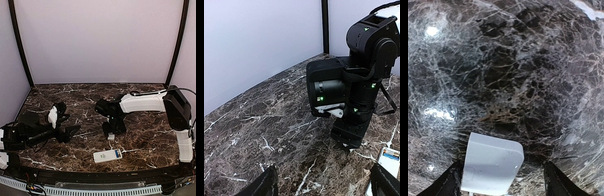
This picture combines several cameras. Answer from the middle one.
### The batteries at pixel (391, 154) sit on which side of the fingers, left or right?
right

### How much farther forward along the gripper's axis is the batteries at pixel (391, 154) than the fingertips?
about 6.1 inches

